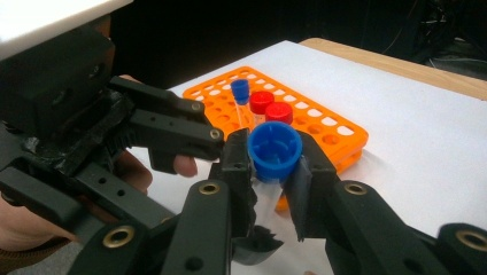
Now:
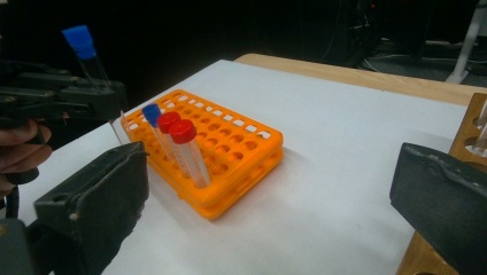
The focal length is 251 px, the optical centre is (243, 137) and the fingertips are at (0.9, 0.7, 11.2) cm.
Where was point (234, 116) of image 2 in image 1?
[311, 105]
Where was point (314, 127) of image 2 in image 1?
[394, 130]
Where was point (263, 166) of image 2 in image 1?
[341, 164]
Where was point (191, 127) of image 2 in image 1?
[289, 113]
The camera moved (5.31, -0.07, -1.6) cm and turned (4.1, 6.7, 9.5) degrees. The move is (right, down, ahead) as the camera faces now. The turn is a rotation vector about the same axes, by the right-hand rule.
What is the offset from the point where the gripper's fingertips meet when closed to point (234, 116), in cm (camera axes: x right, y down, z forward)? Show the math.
In image 1: (311, 105)
Lens distortion: small
Corrected for the turn = (311, 105) rotated by (-4.1, -6.7, -9.5) degrees = (276, 116)
Disparity in x = 276 - 234 = 42 px
Pixels from centre = 276 - 243 = 33 px
Depth = (focal length · move right - pixels from centre · move ahead) / disparity = (251 · 5.31 - 33 · (-1.6)) / 42 = (1332.81 - (-52.8)) / 42 = 1385.61 / 42 = 33.0 cm
Right of the camera = (x - centre x) · depth / focal length = (234 - 243) · 33.0 / 251 = -1.2 cm
Down from the camera = (y - centre y) · depth / focal length = (116 - 137) · 33.0 / 251 = -2.8 cm
Offset = (right, down, depth) - fingertips = (-1.2, -2.8, 33.0) - (0.9, 0.7, 11.2) = (-2.1, -3.5, 21.8) cm
Between the fingers? no
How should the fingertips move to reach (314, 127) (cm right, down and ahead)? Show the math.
In image 1: (394, 130)
Lens distortion: small
Corrected for the turn = (394, 130) rotated by (-4.1, -6.7, -9.5) degrees = (355, 127)
Disparity in x = 355 - 314 = 41 px
Pixels from centre = 355 - 243 = 112 px
Depth = (focal length · move right - pixels from centre · move ahead) / disparity = (251 · 5.31 - 112 · (-1.6)) / 41 = (1332.81 - (-179.2)) / 41 = 1512.01 / 41 = 36.9 cm
Right of the camera = (x - centre x) · depth / focal length = (314 - 243) · 36.9 / 251 = 10.4 cm
Down from the camera = (y - centre y) · depth / focal length = (127 - 137) · 36.9 / 251 = -1.5 cm
Offset = (right, down, depth) - fingertips = (10.4, -1.5, 36.9) - (0.9, 0.7, 11.2) = (9.5, -2.2, 25.7) cm
Between the fingers? no
